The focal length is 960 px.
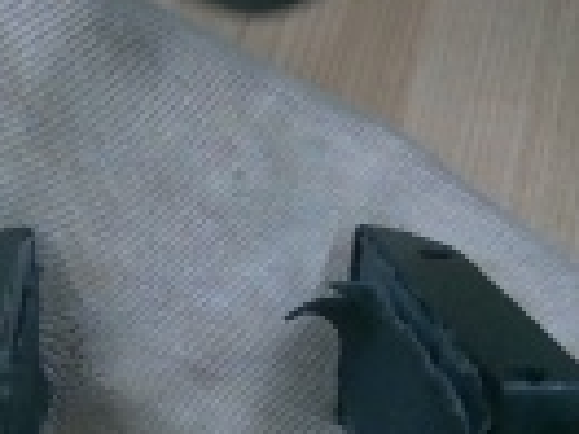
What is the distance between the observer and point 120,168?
0.332 ft

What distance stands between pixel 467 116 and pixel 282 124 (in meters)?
0.06

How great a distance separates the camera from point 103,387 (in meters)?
0.10

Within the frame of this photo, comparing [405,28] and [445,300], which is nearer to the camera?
[445,300]

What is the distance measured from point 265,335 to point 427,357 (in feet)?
0.06

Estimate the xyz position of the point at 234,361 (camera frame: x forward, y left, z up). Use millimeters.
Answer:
(100, 6, -15)

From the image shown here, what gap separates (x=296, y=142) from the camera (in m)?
0.10

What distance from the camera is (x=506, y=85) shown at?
15.7 cm

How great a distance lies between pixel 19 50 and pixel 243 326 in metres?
0.04

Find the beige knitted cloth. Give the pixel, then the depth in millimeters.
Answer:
(195, 260), 105 millimeters

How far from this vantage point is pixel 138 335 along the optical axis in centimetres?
9.6

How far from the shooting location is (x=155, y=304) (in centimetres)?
9.9

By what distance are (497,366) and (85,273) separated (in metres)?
0.04

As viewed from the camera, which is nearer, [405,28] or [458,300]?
[458,300]

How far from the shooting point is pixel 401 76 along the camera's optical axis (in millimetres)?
155

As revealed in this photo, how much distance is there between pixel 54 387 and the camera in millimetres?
94

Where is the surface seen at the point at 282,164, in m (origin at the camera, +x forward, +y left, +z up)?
(0.103, 0.001, 0.005)
